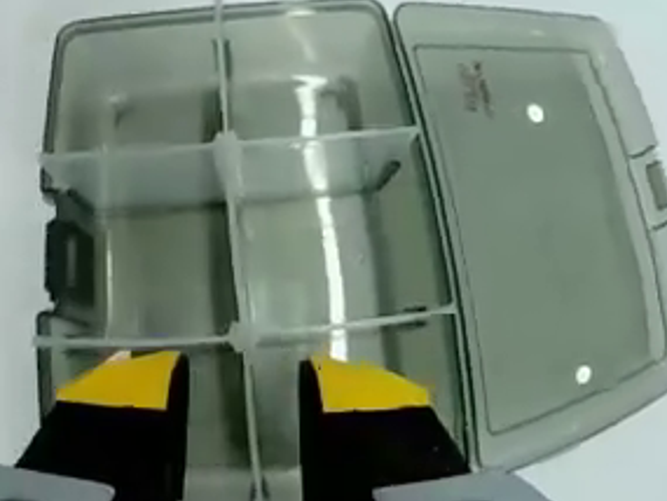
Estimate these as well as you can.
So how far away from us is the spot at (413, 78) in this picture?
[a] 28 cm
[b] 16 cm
[b]

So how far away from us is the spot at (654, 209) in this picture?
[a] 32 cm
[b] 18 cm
[b]

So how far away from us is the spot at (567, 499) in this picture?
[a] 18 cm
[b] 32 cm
[a]

